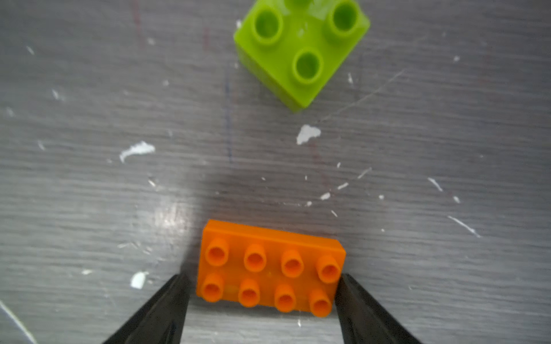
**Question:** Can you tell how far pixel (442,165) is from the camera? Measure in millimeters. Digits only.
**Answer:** 86

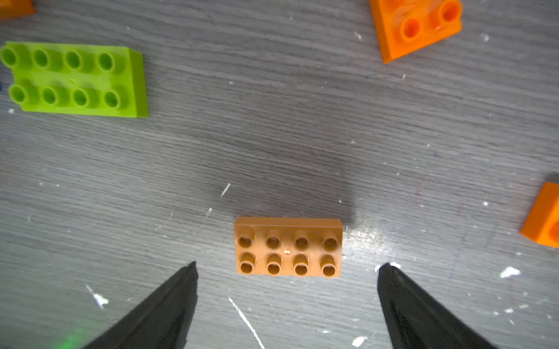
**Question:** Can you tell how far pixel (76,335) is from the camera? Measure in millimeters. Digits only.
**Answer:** 147

